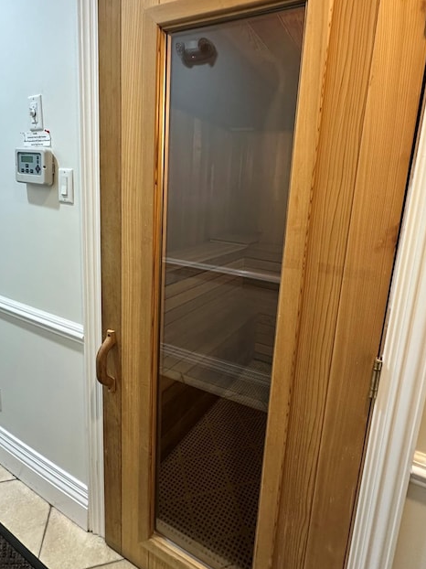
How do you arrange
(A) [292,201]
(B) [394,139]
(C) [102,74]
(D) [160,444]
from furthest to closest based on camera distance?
(D) [160,444], (C) [102,74], (A) [292,201], (B) [394,139]

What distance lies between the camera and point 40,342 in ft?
4.84

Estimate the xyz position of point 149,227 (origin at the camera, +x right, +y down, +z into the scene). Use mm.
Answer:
(-192, -180, 1000)

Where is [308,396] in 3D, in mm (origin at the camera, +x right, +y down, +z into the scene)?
(246, 280, 868)

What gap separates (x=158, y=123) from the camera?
3.01 feet

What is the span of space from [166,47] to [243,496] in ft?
5.27

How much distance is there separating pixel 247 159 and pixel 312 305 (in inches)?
18.8

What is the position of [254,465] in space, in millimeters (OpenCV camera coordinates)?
(163, 680, 1338)

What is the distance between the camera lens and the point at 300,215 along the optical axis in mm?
757

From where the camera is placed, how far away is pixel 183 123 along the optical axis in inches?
38.8

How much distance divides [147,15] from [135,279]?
761mm

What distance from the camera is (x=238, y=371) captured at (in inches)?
50.2

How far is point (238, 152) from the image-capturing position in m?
0.99

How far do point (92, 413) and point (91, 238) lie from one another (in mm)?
678

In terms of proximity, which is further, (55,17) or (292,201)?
(55,17)

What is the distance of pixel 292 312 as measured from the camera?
82 cm

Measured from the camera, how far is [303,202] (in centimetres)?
75

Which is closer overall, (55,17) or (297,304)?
(297,304)

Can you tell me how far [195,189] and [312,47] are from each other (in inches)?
20.7

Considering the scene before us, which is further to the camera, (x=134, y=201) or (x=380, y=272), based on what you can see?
(x=134, y=201)

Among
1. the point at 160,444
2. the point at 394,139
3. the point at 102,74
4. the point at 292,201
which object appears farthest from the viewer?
the point at 160,444

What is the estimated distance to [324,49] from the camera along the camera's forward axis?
25.3 inches

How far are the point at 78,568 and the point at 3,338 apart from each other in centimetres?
98
